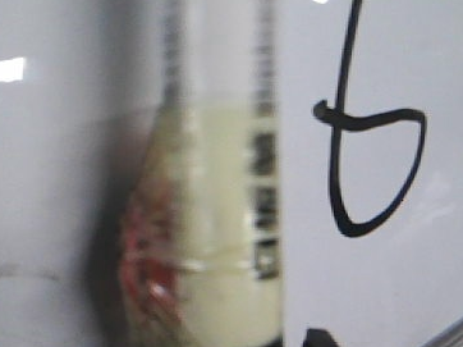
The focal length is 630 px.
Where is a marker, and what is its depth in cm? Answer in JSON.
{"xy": [201, 266], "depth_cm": 8.8}
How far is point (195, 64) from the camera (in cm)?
8.6
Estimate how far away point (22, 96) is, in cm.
9.7
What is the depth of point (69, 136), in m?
0.10
